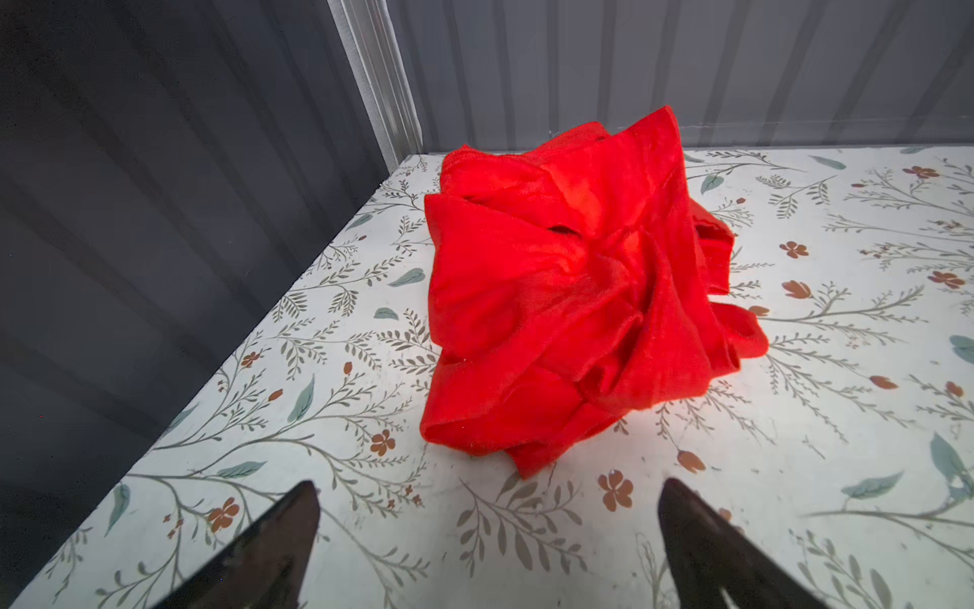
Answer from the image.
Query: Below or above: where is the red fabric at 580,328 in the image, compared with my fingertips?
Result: Above
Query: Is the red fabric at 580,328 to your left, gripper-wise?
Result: No
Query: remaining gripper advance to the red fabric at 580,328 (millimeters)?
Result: 65
